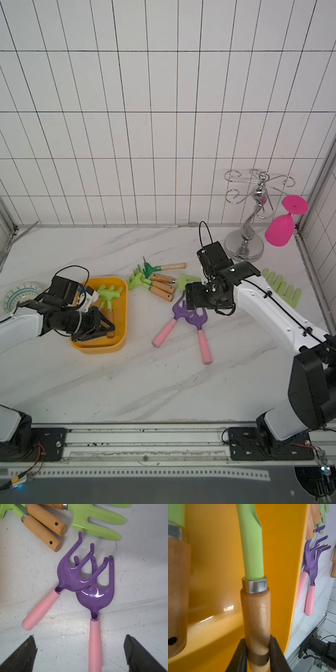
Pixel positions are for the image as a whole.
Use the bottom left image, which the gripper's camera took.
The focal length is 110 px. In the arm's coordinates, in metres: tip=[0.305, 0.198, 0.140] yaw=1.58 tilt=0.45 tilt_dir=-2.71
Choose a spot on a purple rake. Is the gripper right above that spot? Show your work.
Purple rake: pixel (95, 596)
Going straight down, the gripper lands at: (94, 604)
Error right in the picture ≈ 0.002 m
Error up in the picture ≈ 0.013 m
Picture right, in the arm's axes = (cos(yaw), sin(yaw)) = (cos(1.58), sin(1.58)) = (-0.009, 1.000)
Picture up, in the arm's axes = (-sin(yaw), cos(yaw)) = (-1.000, -0.009)
Move = error right · picture right + error up · picture up = 0.002 · (-0.009, 1.000) + 0.013 · (-1.000, -0.009) = (-0.013, 0.002) m
New position = tip + move = (0.305, 0.198) + (-0.013, 0.002) = (0.292, 0.200) m
Length of the move = √((-0.013)² + 0.002²) = 0.013 m
Lined up (within 0.02 m)? 0.013 < 0.02, so yes
